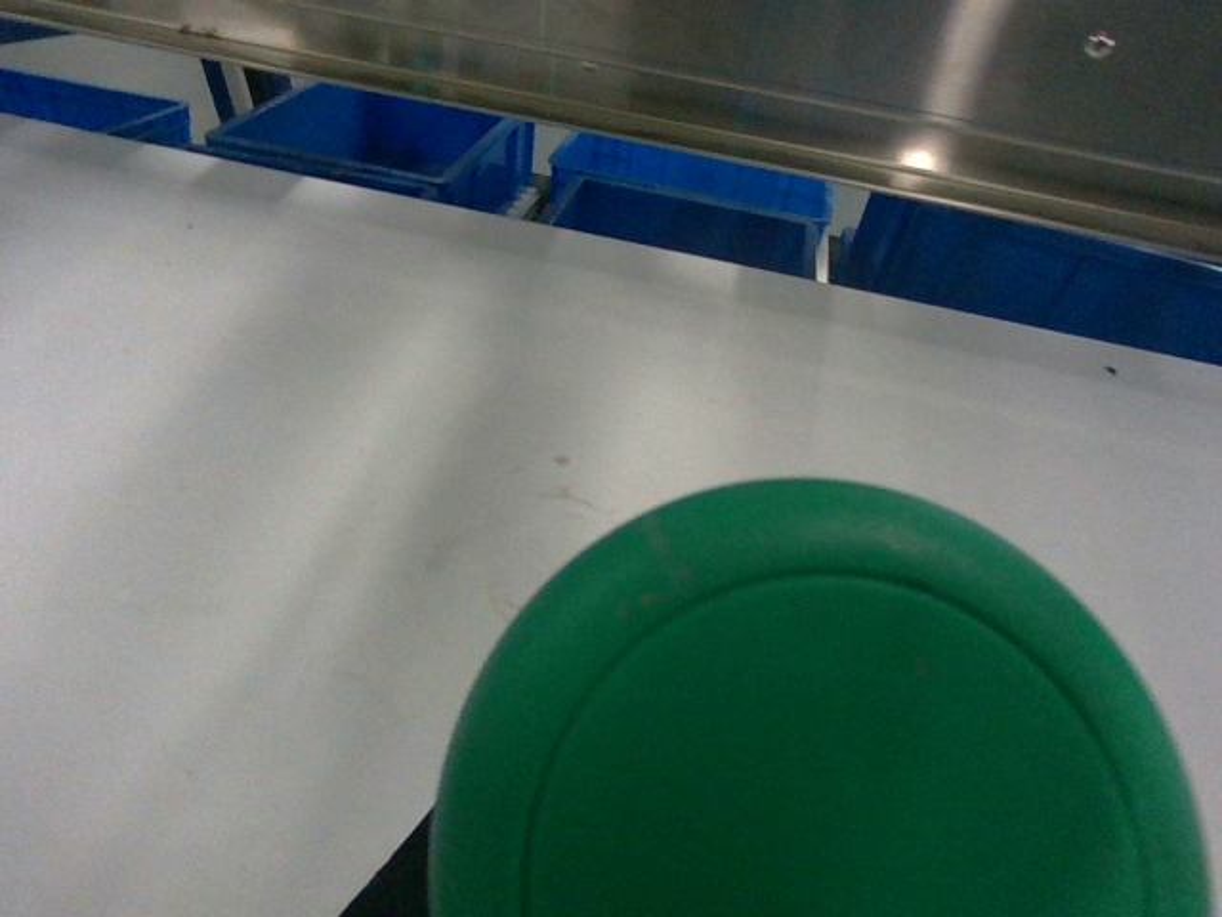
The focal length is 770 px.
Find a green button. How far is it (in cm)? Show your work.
Location: (821, 726)
Opposite edges: (470, 697), (1150, 697)
Size in the image = 1150 - 470 = 680 px
True size ≈ 6.3 cm
Depth = focal length × true size / size in the image = 770 × 6.3 / 680 = 7.1 cm
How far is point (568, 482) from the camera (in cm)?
32.7
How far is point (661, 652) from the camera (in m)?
0.07
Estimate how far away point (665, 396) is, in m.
0.37
